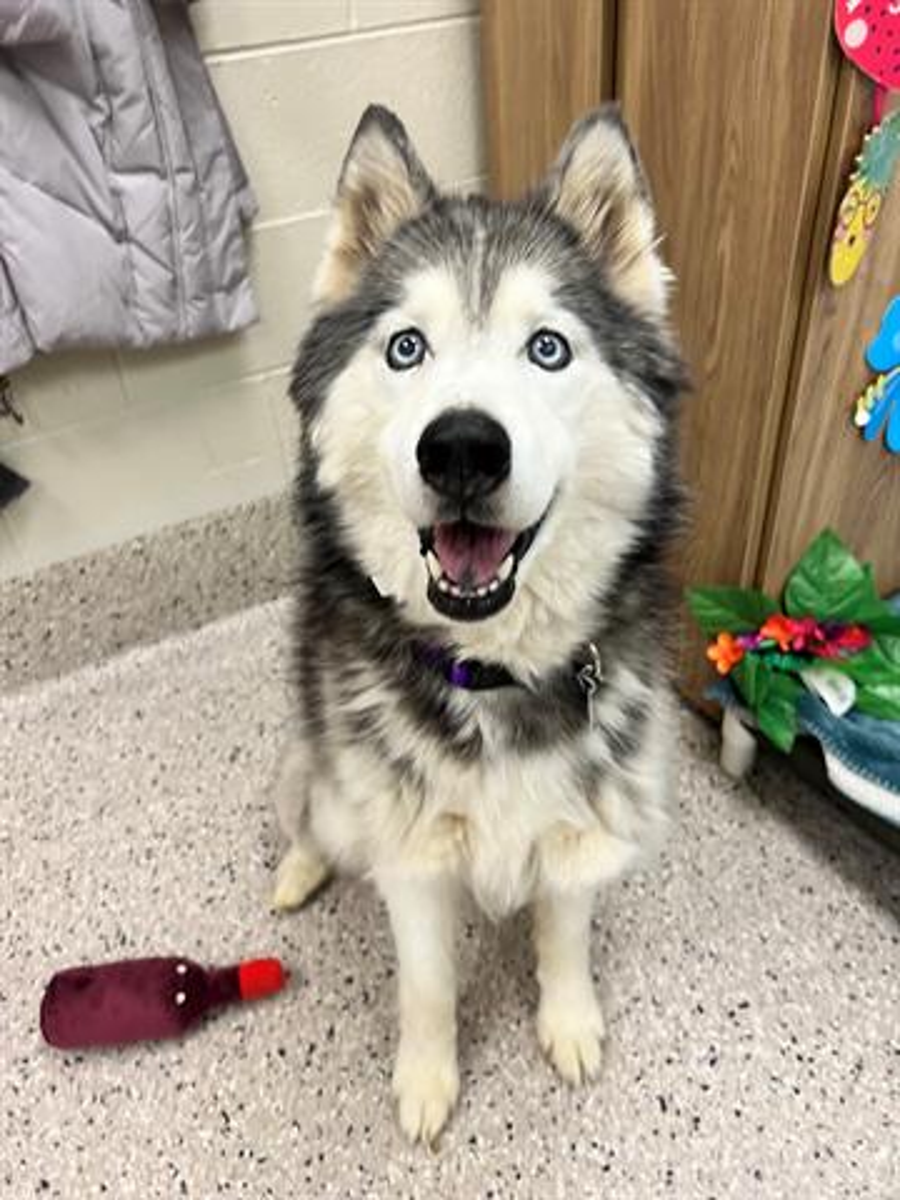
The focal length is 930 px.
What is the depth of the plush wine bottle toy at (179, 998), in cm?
133.9
